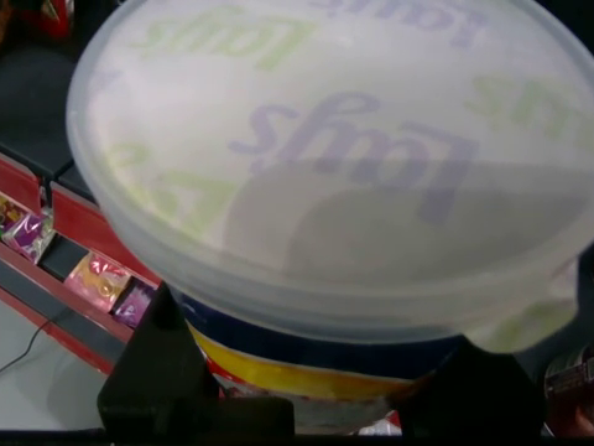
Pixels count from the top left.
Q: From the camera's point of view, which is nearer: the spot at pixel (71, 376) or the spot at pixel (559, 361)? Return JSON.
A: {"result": "spot at pixel (559, 361)"}
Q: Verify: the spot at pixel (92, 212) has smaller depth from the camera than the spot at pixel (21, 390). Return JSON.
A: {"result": true}
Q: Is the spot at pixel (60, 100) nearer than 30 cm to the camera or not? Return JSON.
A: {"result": false}
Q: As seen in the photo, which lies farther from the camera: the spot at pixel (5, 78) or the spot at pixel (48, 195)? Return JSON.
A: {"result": "spot at pixel (5, 78)"}
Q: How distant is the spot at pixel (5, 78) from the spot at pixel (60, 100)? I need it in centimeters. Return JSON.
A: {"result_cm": 7.7}
